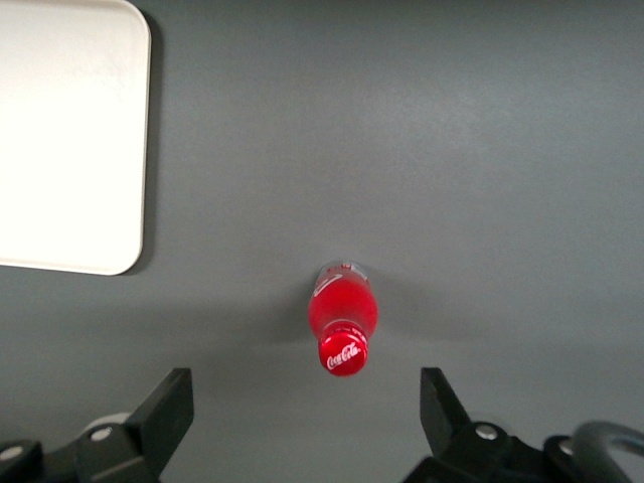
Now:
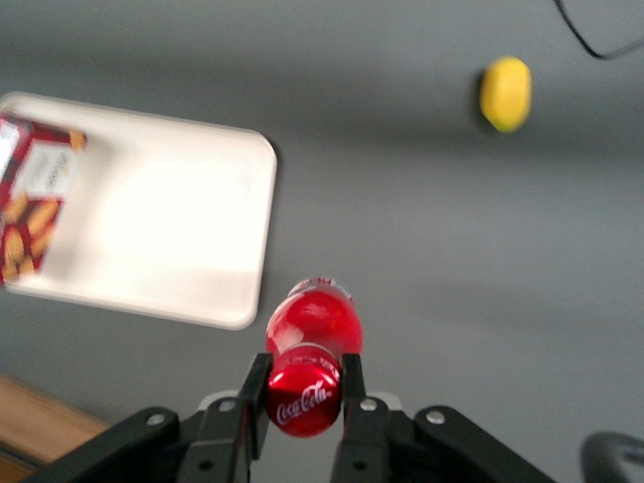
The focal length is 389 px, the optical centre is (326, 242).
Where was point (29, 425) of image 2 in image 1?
out of view
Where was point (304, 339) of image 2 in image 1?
moved
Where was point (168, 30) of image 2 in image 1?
out of view
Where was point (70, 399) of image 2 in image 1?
out of view
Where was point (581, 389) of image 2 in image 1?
[598, 315]
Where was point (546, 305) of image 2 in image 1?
[537, 196]
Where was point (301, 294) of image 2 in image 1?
moved
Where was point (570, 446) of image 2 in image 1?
[590, 398]
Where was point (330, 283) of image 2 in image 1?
moved
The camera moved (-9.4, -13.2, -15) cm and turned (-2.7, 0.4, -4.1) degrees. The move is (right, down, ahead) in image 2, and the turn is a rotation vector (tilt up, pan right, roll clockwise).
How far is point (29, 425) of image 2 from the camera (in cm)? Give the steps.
Same point in image 1: out of view, so can't triangulate
Depth by eye ≈ 52.4 cm
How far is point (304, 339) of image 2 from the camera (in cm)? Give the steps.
Same point in image 1: it moved, so can't triangulate
Depth by eye ≈ 15.9 cm
